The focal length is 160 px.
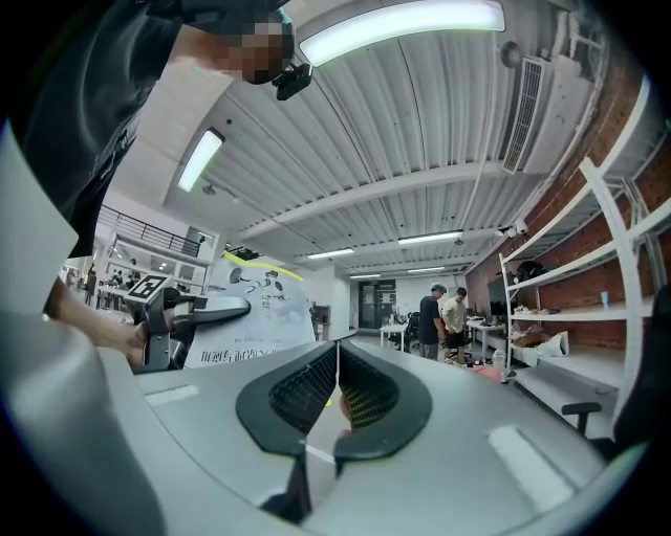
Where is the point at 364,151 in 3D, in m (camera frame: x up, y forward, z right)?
(1.279, 1.570, 0.320)

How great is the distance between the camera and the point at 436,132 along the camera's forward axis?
1196 mm

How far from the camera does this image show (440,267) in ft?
14.97

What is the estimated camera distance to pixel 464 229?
2.95m

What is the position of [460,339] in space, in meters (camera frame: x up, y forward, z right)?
(-1.510, 2.513, 2.480)

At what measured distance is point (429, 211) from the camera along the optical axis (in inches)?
100.22

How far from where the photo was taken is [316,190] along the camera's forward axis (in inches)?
88.74

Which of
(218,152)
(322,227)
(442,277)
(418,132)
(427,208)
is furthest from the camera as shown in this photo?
(442,277)

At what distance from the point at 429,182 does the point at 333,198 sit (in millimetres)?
1325

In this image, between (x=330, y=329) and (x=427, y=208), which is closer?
(x=427, y=208)

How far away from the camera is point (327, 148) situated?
5.129ft

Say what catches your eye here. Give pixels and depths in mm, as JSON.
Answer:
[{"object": "book", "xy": [256, 309], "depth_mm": 235}]

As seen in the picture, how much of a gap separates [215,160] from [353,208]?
2.23 metres

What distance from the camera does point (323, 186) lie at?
2.19 meters

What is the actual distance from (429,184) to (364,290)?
14.440 feet

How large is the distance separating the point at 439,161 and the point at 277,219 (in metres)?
2.75

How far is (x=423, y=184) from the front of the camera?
1.70m

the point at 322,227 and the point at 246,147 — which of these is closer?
the point at 246,147
